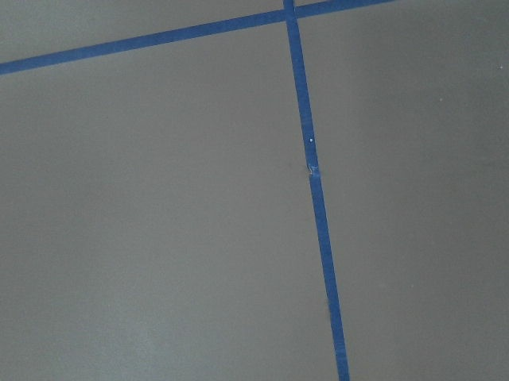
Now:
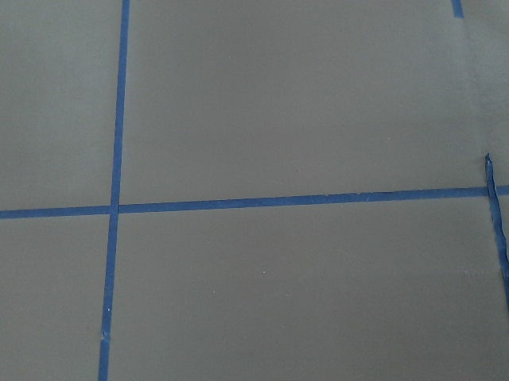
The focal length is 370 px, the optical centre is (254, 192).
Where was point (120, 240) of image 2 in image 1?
[307, 53]
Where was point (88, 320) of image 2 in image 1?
[288, 156]
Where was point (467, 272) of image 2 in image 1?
out of view
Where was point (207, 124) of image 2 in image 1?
out of view
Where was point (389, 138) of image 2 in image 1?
out of view
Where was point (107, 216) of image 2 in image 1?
[284, 24]
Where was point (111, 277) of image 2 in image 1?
[306, 101]
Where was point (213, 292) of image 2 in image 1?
[440, 99]
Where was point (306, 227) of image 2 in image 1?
out of view
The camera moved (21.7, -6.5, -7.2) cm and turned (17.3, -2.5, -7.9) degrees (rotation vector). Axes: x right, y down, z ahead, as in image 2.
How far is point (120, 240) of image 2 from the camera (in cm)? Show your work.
In image 1: (307, 53)
Lens distortion: small
Without the rotation = (307, 53) rotated by (-17.3, 2.5, 7.9) degrees = (330, 179)
Disparity in x = 330 − 120 = 210 px
Pixels from centre = 330 − 254 = 76 px
Depth = (focal length × move right − pixels from centre × move ahead) ÷ disparity = (370 × 21.7 − 76 × (-7.2)) ÷ 210 = (8029 − (-547.2)) ÷ 210 = 8576.2 ÷ 210 = 40.8 cm
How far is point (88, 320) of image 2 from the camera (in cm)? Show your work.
In image 1: (288, 156)
Lens distortion: small
Without the rotation = (288, 156) rotated by (-17.3, 2.5, 7.9) degrees = (302, 275)
Disparity in x = 302 − 88 = 214 px
Pixels from centre = 302 − 254 = 48 px
Depth = (focal length × move right − pixels from centre × move ahead) ÷ disparity = (370 × 21.7 − 48 × (-7.2)) ÷ 214 = (8029 − (-345.6)) ÷ 214 = 8374.6 ÷ 214 = 39.1 cm
